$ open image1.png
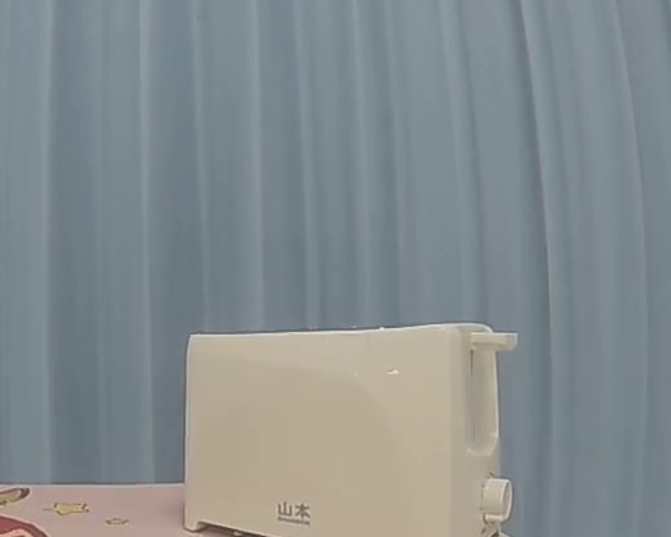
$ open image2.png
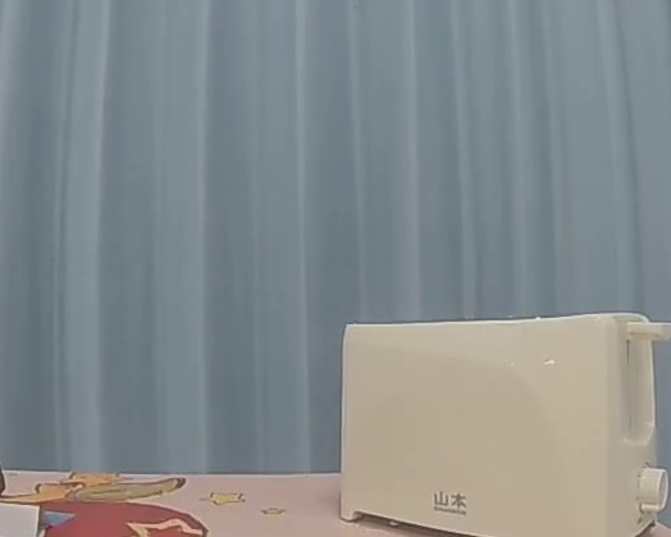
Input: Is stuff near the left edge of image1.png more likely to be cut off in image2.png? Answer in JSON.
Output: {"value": "no"}
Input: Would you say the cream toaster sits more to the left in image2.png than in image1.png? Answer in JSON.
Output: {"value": "no"}
